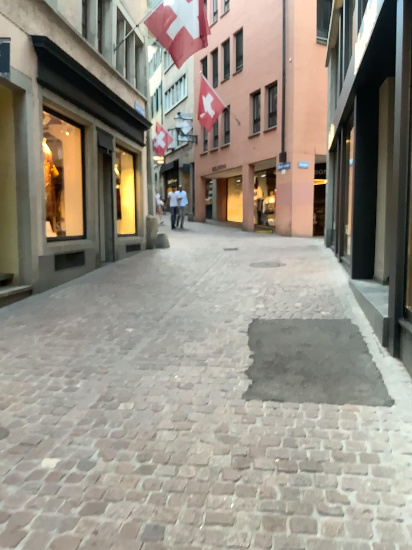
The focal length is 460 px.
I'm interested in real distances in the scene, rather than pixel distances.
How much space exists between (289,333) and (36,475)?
271 centimetres

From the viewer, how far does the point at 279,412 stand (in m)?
2.76

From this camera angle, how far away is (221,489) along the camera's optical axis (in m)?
2.05

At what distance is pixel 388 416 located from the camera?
2658 mm

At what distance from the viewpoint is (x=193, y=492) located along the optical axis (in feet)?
6.68

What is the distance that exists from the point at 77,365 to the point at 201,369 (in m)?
0.99

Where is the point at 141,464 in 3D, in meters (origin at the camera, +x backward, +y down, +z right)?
(-2.27, 0.96, -0.31)

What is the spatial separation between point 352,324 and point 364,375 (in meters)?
1.32

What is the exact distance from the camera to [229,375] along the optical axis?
132 inches

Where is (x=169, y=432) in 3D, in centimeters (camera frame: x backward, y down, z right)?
(-258, 91, -20)

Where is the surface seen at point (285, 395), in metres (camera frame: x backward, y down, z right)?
(-3.00, 0.82, 0.52)

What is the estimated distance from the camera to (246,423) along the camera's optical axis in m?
2.65

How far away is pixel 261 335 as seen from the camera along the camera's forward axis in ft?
14.2

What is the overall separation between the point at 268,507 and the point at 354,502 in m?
0.36

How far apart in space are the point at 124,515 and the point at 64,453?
64 centimetres

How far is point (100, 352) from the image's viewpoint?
3.93 metres

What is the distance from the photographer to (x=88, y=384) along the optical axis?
3260 mm
